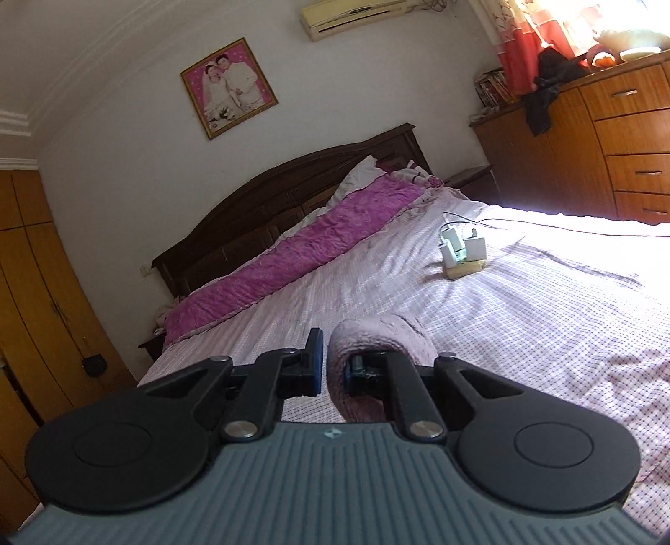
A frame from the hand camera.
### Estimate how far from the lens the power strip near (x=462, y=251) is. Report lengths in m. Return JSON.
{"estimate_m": 0.75}

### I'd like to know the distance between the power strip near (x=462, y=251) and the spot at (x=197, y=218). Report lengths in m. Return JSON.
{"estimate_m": 1.96}

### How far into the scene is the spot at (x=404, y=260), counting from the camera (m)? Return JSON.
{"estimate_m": 0.98}

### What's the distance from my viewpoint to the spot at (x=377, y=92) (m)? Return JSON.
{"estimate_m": 2.04}

